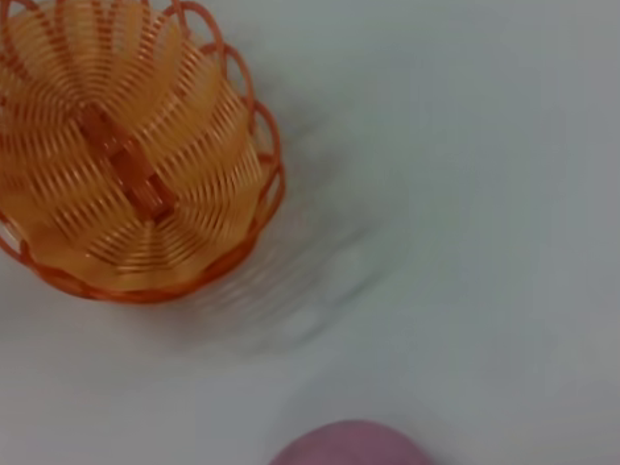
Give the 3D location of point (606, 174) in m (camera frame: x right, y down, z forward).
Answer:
(0.127, -0.025, 0.349)

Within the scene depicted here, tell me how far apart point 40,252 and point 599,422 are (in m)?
0.22

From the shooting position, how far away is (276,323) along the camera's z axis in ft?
1.05

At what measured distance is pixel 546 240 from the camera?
1.098 ft

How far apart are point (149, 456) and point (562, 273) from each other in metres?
0.18

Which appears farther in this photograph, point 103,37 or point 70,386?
point 103,37

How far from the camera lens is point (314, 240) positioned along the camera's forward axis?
33.9 cm

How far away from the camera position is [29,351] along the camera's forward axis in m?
0.32

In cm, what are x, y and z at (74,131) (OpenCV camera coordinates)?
(-10.7, -4.6, 36.1)

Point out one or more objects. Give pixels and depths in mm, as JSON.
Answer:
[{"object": "basket", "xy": [123, 273], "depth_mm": 325}]

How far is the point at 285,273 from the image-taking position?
33.2 cm

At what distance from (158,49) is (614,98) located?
0.21 meters

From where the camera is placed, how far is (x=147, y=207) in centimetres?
34.2

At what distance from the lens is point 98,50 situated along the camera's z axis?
14.70 inches

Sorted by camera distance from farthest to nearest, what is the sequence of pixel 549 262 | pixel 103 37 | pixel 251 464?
pixel 103 37
pixel 549 262
pixel 251 464

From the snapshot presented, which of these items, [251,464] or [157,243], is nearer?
[251,464]

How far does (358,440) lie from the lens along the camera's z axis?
0.27 metres

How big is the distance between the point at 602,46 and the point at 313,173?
0.500 feet
